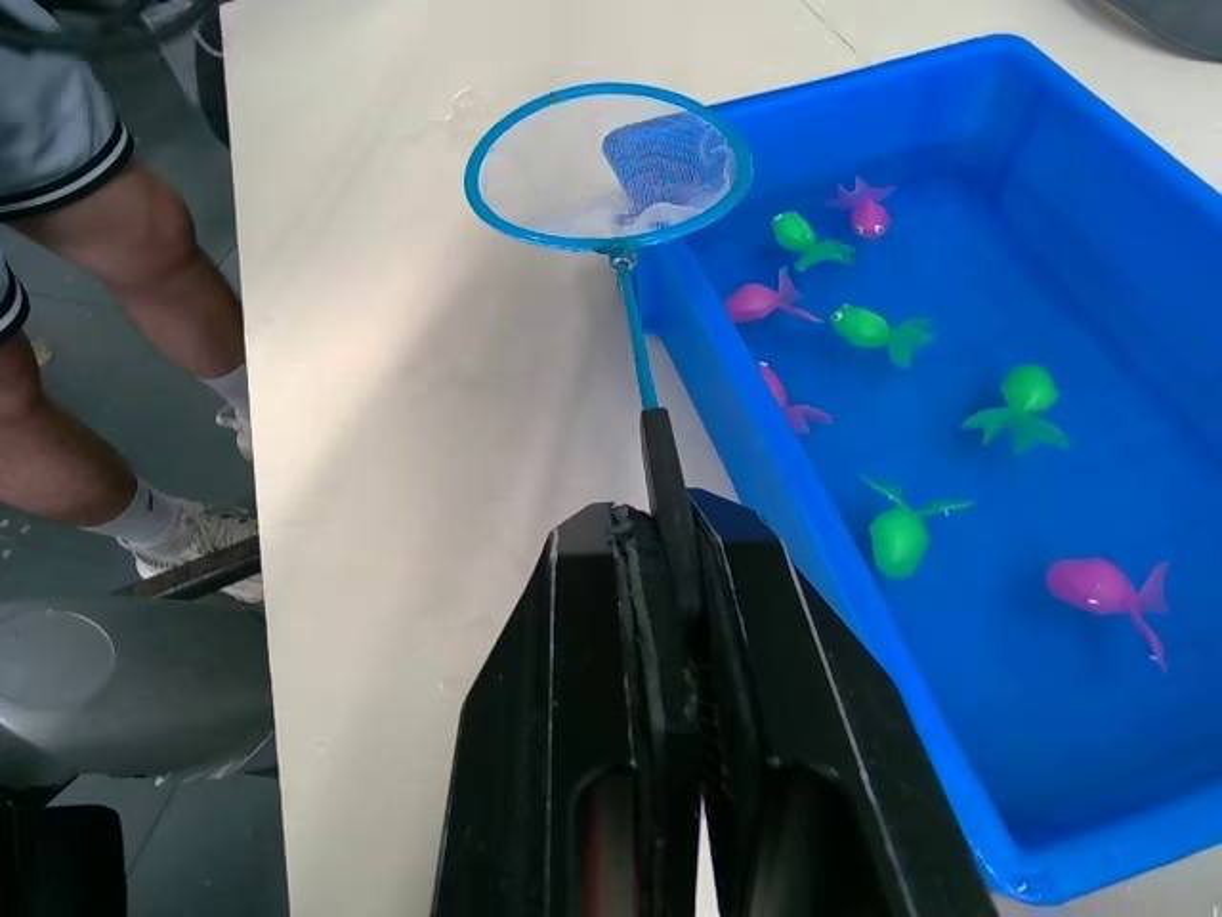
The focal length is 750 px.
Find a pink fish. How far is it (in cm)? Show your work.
Pixel: (871, 220)
Opposite edges: (830, 198), (889, 216)
Size in the image = √((889 - 830)² + (216 - 198)²) = 62 px
Actual size ≈ 2.7 cm
Distance = focal length · actual size / size in the image = 750 · 2.7 / 62 = 32.7 cm
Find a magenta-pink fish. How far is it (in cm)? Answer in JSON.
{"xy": [753, 300], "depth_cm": 30.0}
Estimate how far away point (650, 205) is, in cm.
20.3
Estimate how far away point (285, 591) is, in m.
0.28
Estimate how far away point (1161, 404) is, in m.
0.28
